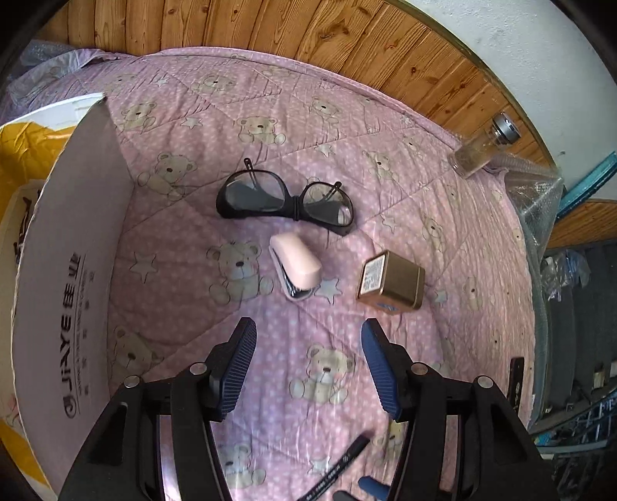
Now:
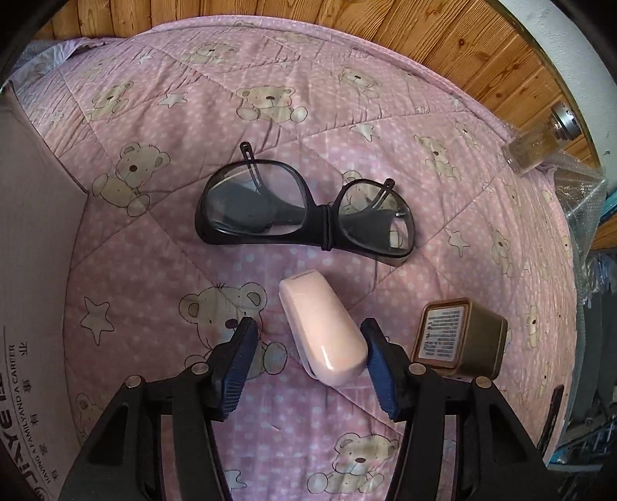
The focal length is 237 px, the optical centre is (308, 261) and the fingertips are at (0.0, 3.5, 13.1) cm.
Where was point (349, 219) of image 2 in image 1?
[310, 206]
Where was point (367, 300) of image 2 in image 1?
[322, 254]
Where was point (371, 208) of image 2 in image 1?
[324, 199]
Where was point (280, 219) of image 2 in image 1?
[269, 205]
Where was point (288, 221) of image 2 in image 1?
[273, 206]
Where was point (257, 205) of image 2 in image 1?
[255, 196]
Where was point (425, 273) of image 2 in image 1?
[363, 241]
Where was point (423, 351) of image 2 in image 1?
[363, 288]
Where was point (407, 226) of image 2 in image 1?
[349, 211]
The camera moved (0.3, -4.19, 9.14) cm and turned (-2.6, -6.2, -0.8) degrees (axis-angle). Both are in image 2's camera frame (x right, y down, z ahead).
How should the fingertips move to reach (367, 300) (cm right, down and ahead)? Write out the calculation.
In image 1: (322, 254)
Lens distortion: small
Without the rotation = (322, 254) rotated by (2.6, 6.2, 0.8) degrees = (348, 243)
Parallax in y = 243 − 300 = -57 px
Pixels from centre = 243 − 261 = -18 px
Depth = (focal length × move down − pixels from centre × move ahead) ÷ parallax = (237 × (-4.19) − (-18) × 9.14) ÷ (-57) = (-993.03 − (-164.52)) ÷ (-57) = -828.51 ÷ (-57) = 14.5 cm
Right of the camera = (x − centre x) × depth ÷ focal length = (367 − 308) × 14.5 ÷ 237 = 3.6 cm
Down from the camera = (y − centre y) × depth ÷ focal length = (300 − 261) × 14.5 ÷ 237 = 2.4 cm
From the fingertips = (right, down, depth) − fingertips = (3.6, 2.4, 14.5) − (0.0, 3.5, 13.1) = (3.6, -1.1, 1.4) cm
Between the fingers? no
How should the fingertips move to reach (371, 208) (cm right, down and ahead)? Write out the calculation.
In image 1: (324, 199)
Lens distortion: small
Without the rotation = (324, 199) rotated by (2.6, 6.2, 0.8) degrees = (351, 187)
Parallax in y = 187 − 208 = -21 px
Pixels from centre = 187 − 261 = -74 px
Depth = (focal length × move down − pixels from centre × move ahead) ÷ parallax = (237 × (-4.19) − (-74) × 9.14) ÷ (-21) = (-993.03 − (-676.36)) ÷ (-21) = -316.67 ÷ (-21) = 15.1 cm
Right of the camera ≈ 4.2 cm
Down from the camera ≈ -3.5 cm
From the fingertips = (right, down, depth) − fingertips = (4.2, -3.5, 15.1) − (0.0, 3.5, 13.1) = (4.2, -7.0, 2.0) cm
Between the fingers? no
